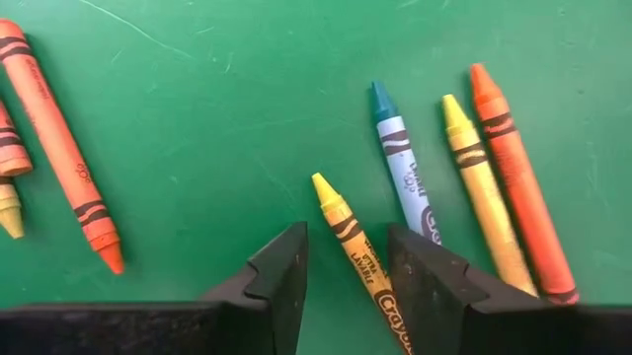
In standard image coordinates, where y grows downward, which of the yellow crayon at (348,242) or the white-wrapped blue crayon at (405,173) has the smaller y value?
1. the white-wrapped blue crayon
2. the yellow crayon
1.

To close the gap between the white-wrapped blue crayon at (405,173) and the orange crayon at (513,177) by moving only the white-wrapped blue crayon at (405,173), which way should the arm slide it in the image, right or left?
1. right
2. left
1.

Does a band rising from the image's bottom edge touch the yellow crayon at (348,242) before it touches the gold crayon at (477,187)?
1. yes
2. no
1.

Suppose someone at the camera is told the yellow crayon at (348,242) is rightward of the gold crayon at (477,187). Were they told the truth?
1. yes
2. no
2.

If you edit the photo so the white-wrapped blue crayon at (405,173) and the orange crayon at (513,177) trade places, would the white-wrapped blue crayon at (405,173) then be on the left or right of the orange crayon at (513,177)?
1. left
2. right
2.

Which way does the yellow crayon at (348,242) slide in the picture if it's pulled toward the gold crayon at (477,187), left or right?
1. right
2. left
1.

